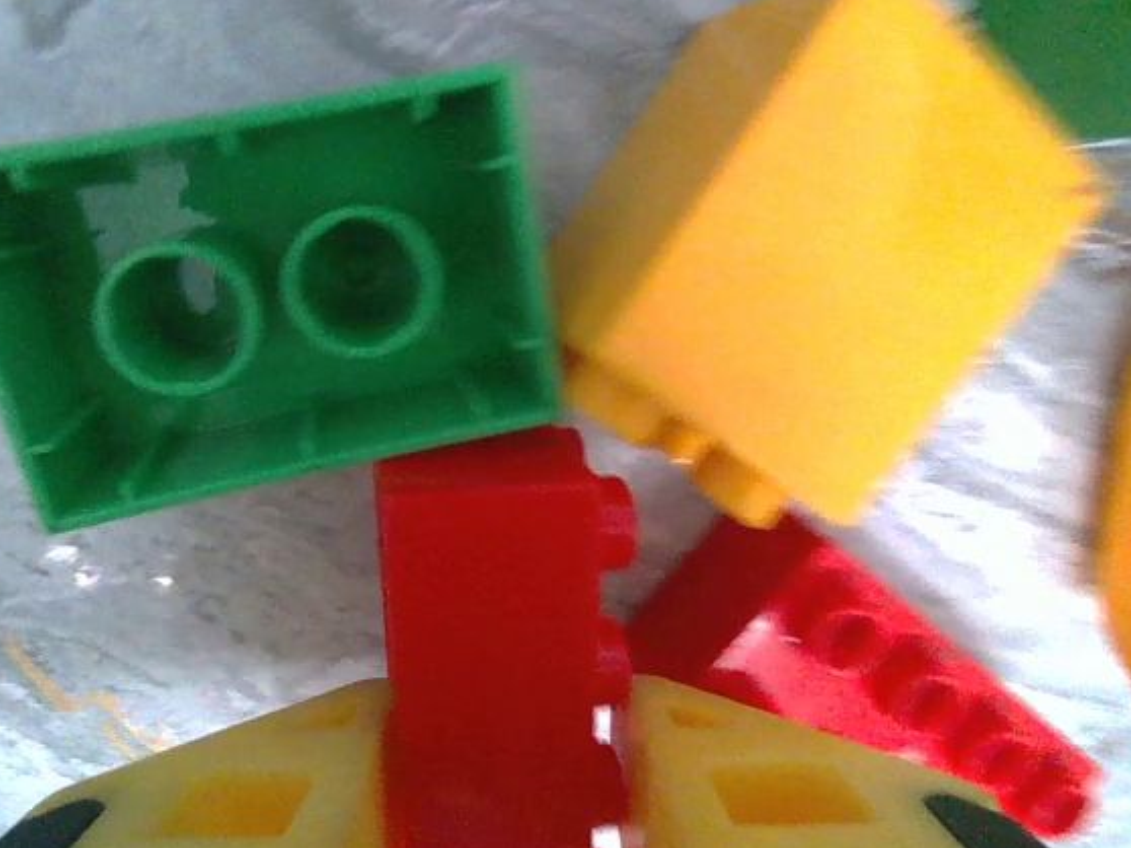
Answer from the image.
If a cloth were dragged sideways across the view toward the left, which would be the final one it met, the yellow brick at (811,321) or the red brick at (497,644)?
the red brick
If the image were mirrored left-to-right, which side would the yellow brick at (811,321) be on relative to the red brick at (497,644), left or right?
left
